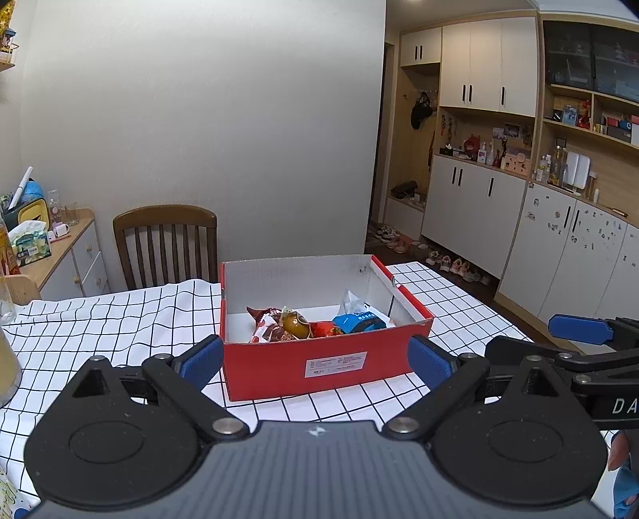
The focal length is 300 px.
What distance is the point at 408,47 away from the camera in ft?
7.47

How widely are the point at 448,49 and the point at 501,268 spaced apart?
1.89 meters

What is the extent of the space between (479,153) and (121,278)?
8.995 feet

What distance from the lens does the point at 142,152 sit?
92.8 centimetres

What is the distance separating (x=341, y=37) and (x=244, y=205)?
2.813 feet

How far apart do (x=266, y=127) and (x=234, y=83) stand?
225 mm

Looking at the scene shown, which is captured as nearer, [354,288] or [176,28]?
[354,288]

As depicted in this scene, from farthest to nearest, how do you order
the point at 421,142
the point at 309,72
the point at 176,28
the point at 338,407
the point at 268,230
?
1. the point at 421,142
2. the point at 268,230
3. the point at 309,72
4. the point at 176,28
5. the point at 338,407

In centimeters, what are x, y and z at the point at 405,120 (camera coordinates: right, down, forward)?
(94.3, -152.9, 278.3)

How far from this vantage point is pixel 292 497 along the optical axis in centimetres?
4.0

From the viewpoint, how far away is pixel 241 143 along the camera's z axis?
1.08 meters

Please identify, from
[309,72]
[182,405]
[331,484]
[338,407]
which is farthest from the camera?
[309,72]

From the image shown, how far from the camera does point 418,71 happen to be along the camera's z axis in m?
2.46

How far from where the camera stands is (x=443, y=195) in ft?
7.73

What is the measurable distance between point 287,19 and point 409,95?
2235mm

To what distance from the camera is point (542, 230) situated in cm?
155.2

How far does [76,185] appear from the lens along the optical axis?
0.85m

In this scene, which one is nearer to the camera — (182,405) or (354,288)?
(182,405)

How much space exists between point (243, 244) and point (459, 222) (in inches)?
71.33

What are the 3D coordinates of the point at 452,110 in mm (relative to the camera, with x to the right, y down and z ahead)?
(1178, -1340, 2127)

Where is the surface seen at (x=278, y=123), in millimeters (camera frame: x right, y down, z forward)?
(-149, -570, 1095)

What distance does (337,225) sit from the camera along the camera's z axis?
141.2 centimetres
